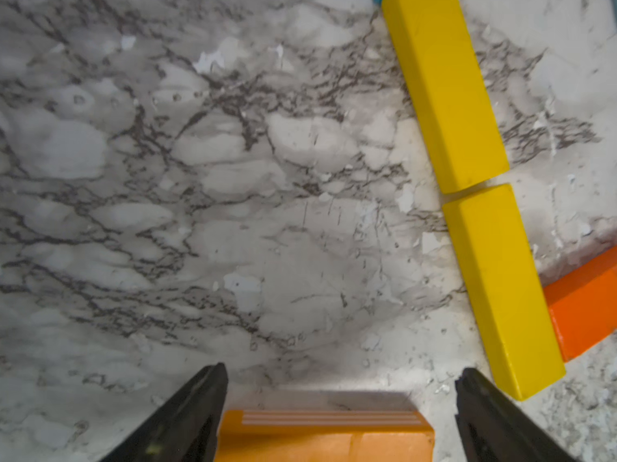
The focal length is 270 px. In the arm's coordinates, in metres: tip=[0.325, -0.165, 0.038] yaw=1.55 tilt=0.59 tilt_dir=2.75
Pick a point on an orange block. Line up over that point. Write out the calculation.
Orange block: at (600, 297)
Spot straight below the gripper: (323, 350)
Gap right in the image ~ 0.136 m
Gap up in the image ~ 0.018 m
Image right, in the arm's axes = (cos(yaw), sin(yaw)) = (cos(1.55), sin(1.55)) = (0.021, 1.000)
Image up, in the arm's axes = (-sin(yaw), cos(yaw)) = (-1.000, 0.021)
Move = gap right * image right + gap up * image up = 0.136 * (0.021, 1.000) + 0.018 * (-1.000, 0.021) = (-0.015, 0.136) m
Target = tip + move = (0.325, -0.165) + (-0.015, 0.136) = (0.310, -0.029) m
Length of the move = sqrt((-0.015)**2 + 0.136**2) = 0.137 m
Lined up before the move (within 0.02 m)? 0.137 >= 0.02, so no
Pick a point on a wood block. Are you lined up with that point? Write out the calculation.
Wood block: at (492, 246)
Spot straight below the gripper: (323, 350)
Gap right in the image ~ 0.072 m
Gap up in the image ~ 0.042 m
Image right, in the arm's axes = (cos(yaw), sin(yaw)) = (cos(1.55), sin(1.55)) = (0.021, 1.000)
Image up, in the arm's axes = (-sin(yaw), cos(yaw)) = (-1.000, 0.021)
Move = gap right * image right + gap up * image up = 0.072 * (0.021, 1.000) + 0.042 * (-1.000, 0.021) = (-0.040, 0.073) m
Target = tip + move = (0.325, -0.165) + (-0.040, 0.073) = (0.285, -0.092) m
Length of the move = sqrt((-0.040)**2 + 0.073**2) = 0.083 m
Lined up (within 0.02 m)? 0.083 >= 0.02, so no
